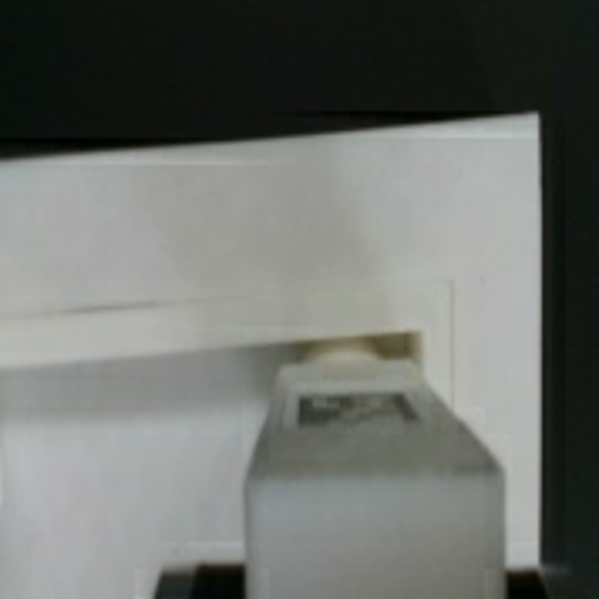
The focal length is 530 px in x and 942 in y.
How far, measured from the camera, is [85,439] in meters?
0.154

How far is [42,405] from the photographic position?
0.153m

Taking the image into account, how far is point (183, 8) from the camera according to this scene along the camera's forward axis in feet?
0.480

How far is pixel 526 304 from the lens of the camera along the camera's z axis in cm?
11.9

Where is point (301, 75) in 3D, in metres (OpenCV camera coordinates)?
(0.001, -0.034, 0.146)

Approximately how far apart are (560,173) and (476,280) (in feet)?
0.145

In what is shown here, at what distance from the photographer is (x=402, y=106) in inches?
5.71

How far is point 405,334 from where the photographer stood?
12.3 centimetres

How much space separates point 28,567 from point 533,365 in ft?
0.464

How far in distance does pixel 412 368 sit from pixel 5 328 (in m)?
0.093

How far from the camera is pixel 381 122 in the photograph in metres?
0.146

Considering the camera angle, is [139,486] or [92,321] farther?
[139,486]

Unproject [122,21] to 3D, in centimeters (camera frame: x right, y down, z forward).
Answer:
(-4.7, -4.2, 14.7)

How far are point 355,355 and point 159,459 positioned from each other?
62mm

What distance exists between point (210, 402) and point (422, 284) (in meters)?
0.064

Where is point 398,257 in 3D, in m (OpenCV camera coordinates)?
(0.023, -0.005, 0.120)

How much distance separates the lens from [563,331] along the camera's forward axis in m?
0.147

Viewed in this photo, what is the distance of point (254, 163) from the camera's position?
0.392 ft

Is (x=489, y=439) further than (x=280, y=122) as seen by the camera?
No

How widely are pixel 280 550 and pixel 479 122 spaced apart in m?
0.080

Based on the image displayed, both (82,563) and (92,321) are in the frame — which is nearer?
(92,321)
